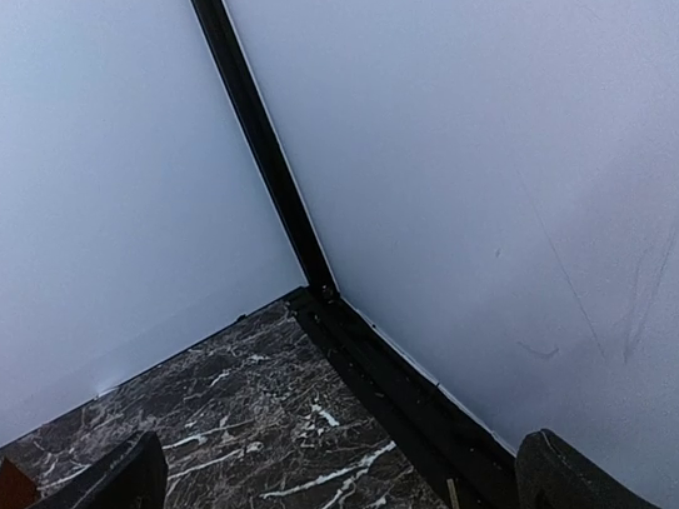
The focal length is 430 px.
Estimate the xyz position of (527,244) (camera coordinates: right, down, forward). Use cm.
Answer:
(8.6, -0.4, 18.5)

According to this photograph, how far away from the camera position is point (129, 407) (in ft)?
1.511

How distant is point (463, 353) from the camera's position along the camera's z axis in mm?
300

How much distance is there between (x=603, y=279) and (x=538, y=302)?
50 millimetres

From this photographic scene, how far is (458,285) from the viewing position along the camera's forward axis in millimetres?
266

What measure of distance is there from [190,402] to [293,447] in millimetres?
156

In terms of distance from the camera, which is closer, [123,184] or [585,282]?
[585,282]

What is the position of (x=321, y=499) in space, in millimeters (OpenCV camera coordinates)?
(-13, 187, 291)

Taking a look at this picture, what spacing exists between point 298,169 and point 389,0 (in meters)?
0.318

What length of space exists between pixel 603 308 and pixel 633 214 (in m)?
0.049

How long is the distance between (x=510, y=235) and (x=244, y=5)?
1.148 ft

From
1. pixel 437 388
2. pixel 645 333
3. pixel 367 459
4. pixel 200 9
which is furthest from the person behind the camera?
pixel 200 9

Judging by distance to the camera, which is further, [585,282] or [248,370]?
[248,370]

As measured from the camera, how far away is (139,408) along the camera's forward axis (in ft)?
1.488

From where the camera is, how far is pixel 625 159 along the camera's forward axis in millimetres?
115

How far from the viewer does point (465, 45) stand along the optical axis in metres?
0.157

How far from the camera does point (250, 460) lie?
344mm

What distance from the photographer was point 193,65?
46.8cm

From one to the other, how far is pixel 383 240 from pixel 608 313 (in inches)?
8.56

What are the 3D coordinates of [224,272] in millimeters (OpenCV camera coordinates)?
(-155, 24, 564)

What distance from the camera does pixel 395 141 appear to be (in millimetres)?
253

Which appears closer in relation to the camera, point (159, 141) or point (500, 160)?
point (500, 160)

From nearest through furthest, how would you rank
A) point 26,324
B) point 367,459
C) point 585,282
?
point 585,282, point 367,459, point 26,324
